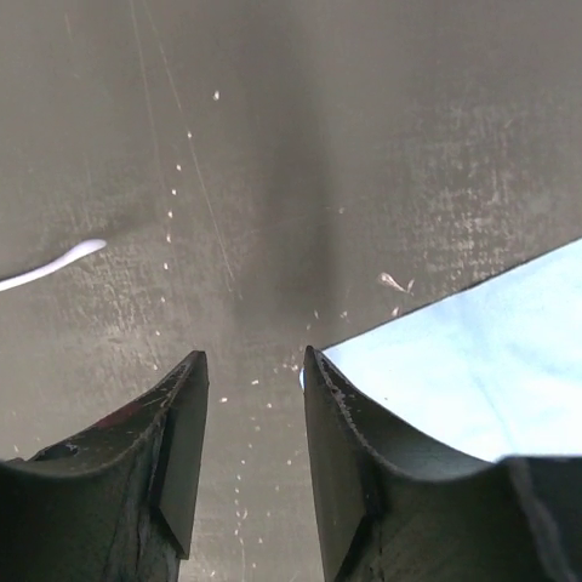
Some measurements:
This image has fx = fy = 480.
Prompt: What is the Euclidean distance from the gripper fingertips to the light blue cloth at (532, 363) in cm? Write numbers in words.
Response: Ten centimetres.

